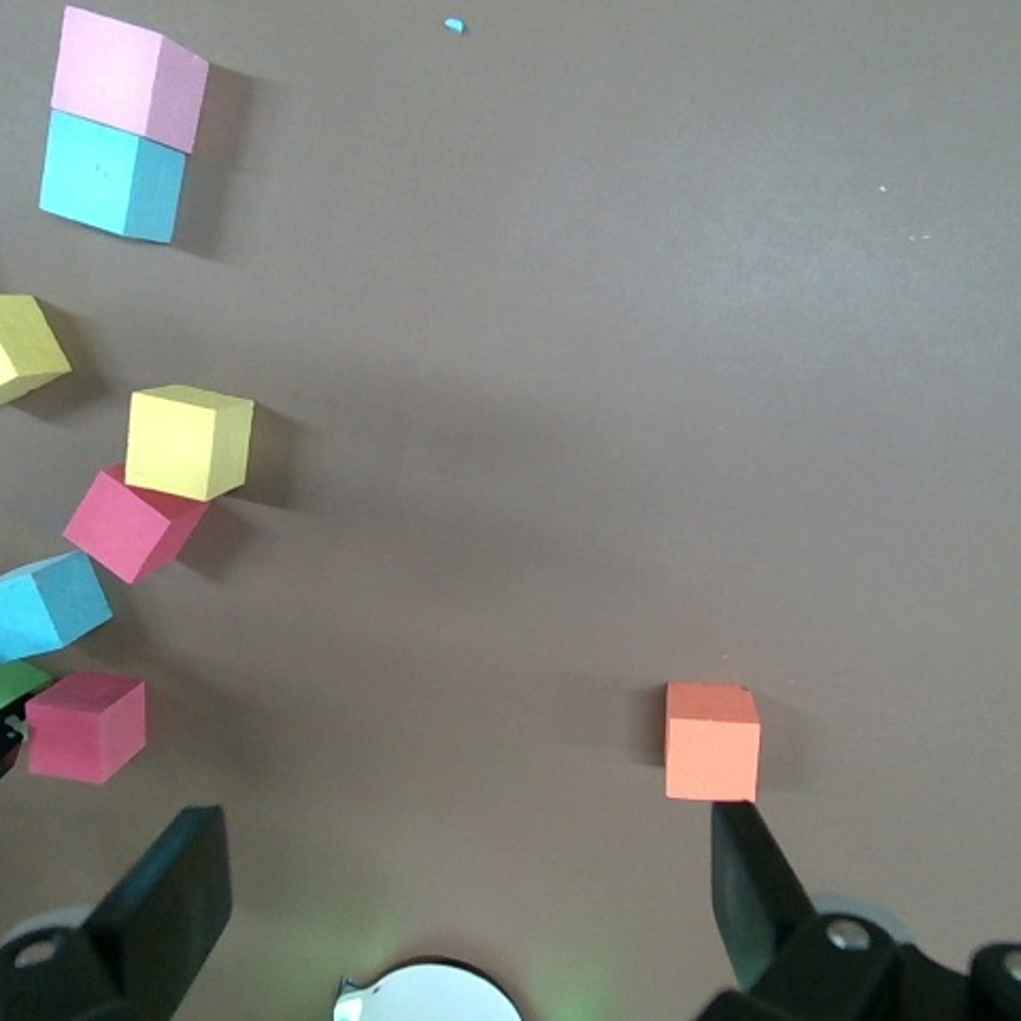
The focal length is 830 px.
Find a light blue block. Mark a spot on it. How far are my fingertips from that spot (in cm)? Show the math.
Where the fingertips would meet: pixel (471, 813), depth ≈ 16.4 cm
Light blue block: pixel (111, 179), depth ≈ 50.8 cm
Forward = object depth − fingertip depth = 50.8 − 16.4 = 34.4 cm
Right of the fingertips ≈ -24.7 cm
Down from the fingertips ≈ -26.8 cm
Distance = √(forward² + right² + down²) = √(34.4² + (-24.7)² + (-26.8)²) = 50.1 cm
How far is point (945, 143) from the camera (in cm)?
50.2
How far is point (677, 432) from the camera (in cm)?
56.3
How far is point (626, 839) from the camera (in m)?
0.64
